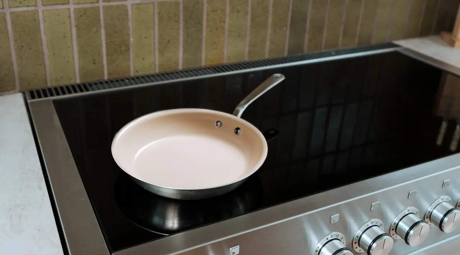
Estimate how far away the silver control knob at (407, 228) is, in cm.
67.1
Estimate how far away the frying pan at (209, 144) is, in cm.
70.6
